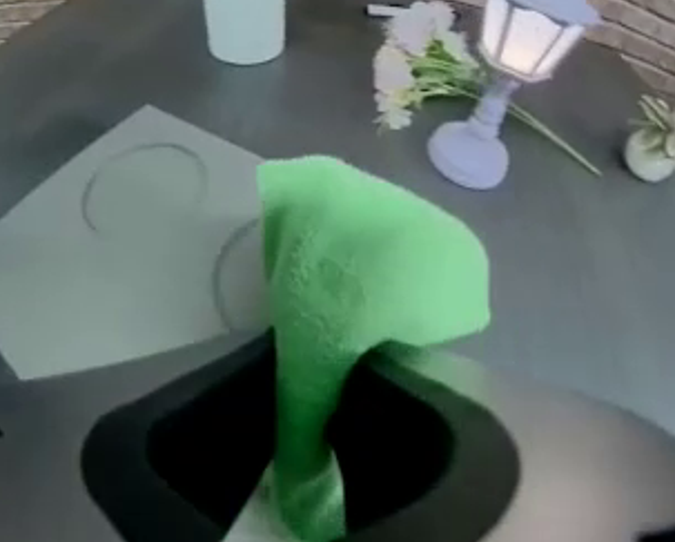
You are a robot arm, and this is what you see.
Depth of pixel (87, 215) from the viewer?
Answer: About 16.7 cm
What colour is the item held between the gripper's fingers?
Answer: The item held by the gripper is bright green.
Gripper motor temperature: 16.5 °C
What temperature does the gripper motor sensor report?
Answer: 16.5 °C
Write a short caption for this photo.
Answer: Gripper holding a cloth above a table
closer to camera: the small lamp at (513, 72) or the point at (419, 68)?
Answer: The small lamp
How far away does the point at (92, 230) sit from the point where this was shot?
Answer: About 16.4 cm
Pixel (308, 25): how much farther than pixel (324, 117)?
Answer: About 9.0 cm
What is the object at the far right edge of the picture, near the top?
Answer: A small potted plant
